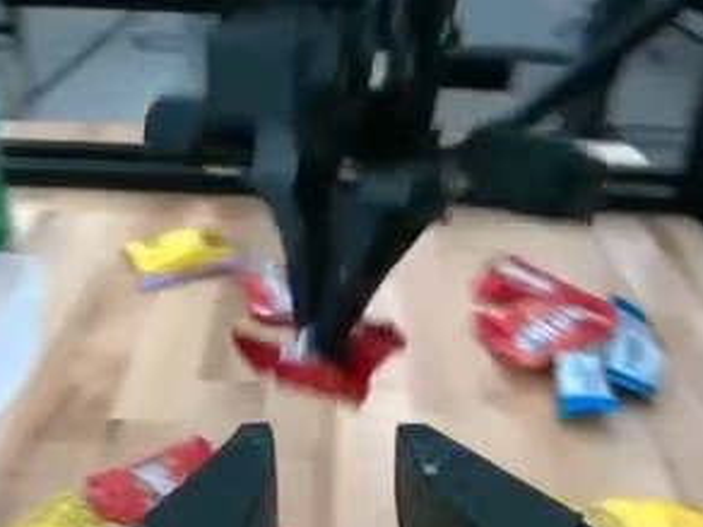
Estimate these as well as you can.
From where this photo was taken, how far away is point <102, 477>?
Approx. 387 millimeters.
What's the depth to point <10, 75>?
Approx. 1161 millimeters.
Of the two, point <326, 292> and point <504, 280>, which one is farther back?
Point <504, 280>.
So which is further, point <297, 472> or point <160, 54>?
Point <160, 54>.
